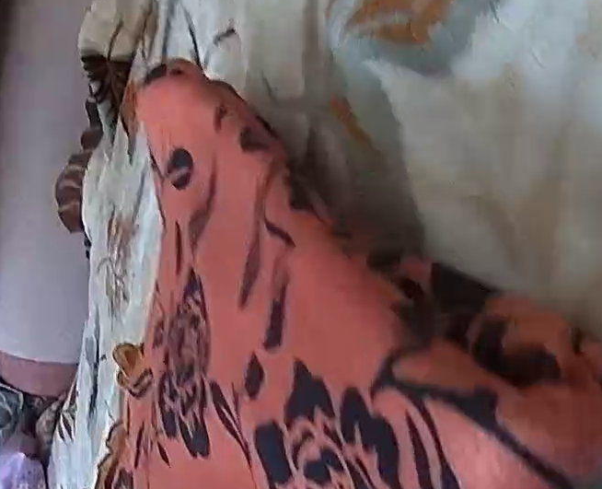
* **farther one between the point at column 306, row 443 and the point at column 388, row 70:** point at column 388, row 70
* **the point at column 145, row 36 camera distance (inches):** 21.5
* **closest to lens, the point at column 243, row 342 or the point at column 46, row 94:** point at column 243, row 342
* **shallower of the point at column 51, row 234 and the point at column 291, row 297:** point at column 291, row 297
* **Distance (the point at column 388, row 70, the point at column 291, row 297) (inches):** 2.6
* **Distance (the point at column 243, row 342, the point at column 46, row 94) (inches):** 23.5
